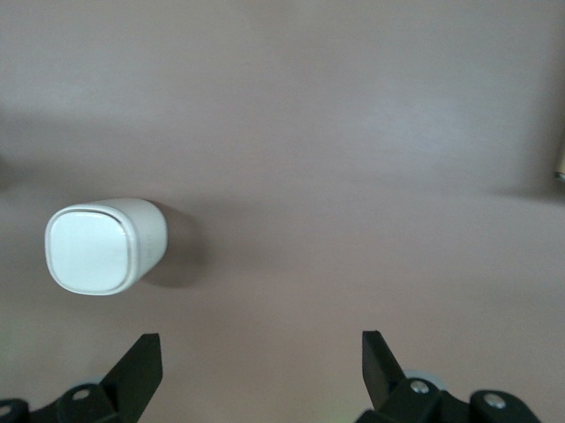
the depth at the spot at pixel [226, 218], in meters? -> 0.583m
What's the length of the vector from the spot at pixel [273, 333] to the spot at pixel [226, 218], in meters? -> 0.227m
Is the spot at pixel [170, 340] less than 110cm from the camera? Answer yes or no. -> yes
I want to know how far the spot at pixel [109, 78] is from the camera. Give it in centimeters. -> 55.6cm
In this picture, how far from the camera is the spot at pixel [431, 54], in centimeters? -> 52.2cm
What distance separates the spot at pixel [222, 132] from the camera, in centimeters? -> 55.9cm
